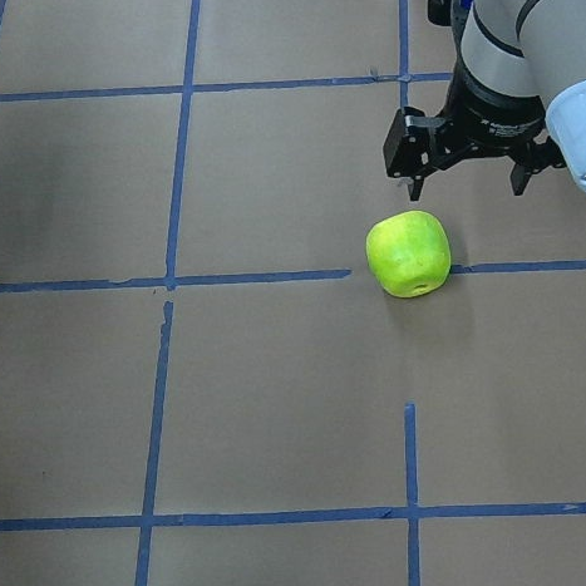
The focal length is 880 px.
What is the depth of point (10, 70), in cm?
102.3
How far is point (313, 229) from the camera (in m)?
0.910
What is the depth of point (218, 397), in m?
0.838
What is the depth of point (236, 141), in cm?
95.7
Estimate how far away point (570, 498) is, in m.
0.786
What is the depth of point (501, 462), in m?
0.800
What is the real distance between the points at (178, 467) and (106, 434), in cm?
8.0
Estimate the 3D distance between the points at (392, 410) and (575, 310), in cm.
20.6
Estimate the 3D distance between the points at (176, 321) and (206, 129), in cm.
23.3
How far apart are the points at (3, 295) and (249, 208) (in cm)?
26.6
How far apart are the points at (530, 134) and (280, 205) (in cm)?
36.1
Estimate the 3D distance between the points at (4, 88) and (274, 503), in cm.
57.9
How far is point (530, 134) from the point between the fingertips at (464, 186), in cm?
13.0
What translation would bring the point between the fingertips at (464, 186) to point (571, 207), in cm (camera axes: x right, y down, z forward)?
12.2, 0.6, 14.3
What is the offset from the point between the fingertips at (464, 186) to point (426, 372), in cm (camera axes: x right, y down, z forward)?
-3.0, 16.9, 7.9
